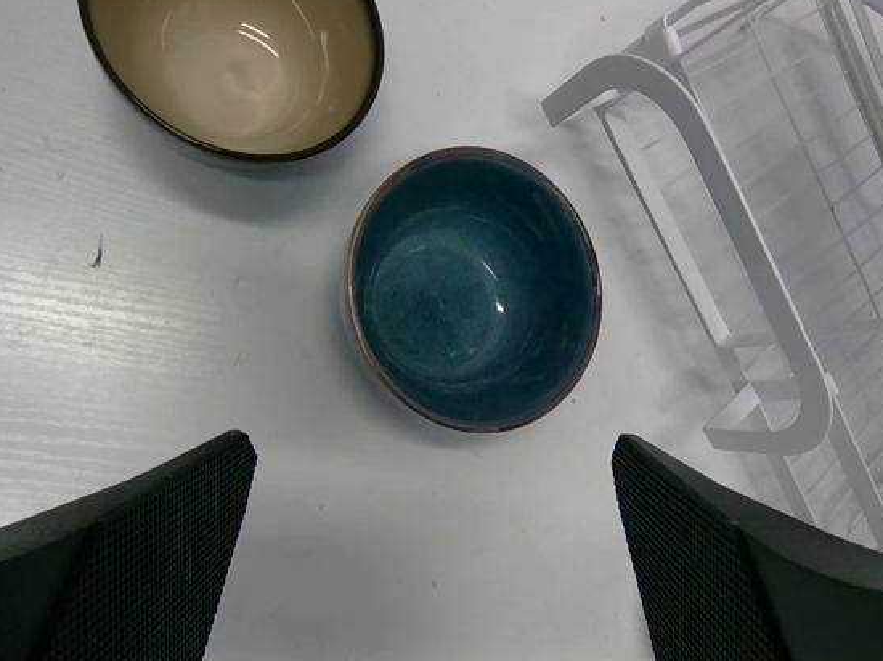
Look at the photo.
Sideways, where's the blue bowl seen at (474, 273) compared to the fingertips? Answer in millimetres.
Right 15 millimeters.

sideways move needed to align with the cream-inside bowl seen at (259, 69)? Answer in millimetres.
Left 97 millimeters.

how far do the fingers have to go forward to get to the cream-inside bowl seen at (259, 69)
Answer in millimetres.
238 millimeters.

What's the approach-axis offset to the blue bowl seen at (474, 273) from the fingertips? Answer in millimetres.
198 millimeters.

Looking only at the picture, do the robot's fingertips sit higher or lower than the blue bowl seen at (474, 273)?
Lower.

